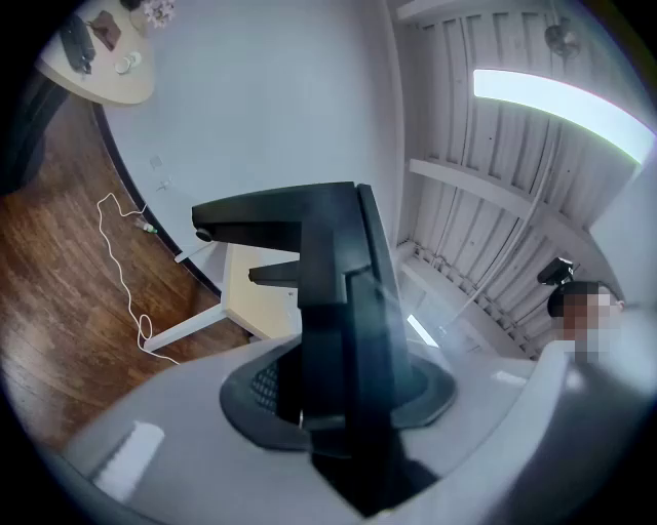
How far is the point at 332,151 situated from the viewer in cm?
114.9

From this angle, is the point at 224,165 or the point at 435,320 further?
the point at 435,320

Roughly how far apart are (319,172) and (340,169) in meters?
0.199

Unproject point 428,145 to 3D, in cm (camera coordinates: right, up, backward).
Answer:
(103.6, 129.1, -132.7)

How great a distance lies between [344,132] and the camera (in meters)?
1.078

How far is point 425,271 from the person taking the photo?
220.8 centimetres

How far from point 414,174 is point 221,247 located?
6.789ft

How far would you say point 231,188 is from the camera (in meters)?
1.006

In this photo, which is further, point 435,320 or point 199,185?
point 435,320

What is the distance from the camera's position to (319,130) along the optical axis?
1002 millimetres

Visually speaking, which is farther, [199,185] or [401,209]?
[401,209]

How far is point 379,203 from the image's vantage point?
1.729m

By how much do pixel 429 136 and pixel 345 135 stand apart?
1.000 metres

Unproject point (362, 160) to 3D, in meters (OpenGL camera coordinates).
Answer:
(0.263, 0.957, -1.309)

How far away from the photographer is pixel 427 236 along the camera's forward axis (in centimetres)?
199.5

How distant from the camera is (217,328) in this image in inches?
41.23

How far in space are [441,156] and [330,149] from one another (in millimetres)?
1213
